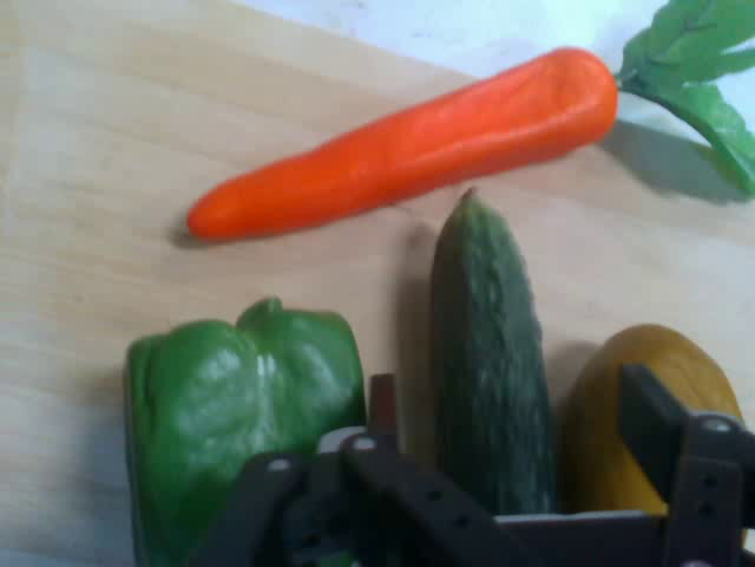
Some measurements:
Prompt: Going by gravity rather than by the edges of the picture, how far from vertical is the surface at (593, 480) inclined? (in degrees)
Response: 2

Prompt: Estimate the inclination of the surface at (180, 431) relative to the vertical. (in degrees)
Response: 83

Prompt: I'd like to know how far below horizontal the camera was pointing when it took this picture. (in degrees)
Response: 68

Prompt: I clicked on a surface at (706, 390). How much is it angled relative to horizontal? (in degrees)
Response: 16

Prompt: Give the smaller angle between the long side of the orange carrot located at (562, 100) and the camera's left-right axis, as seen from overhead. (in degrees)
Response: 21

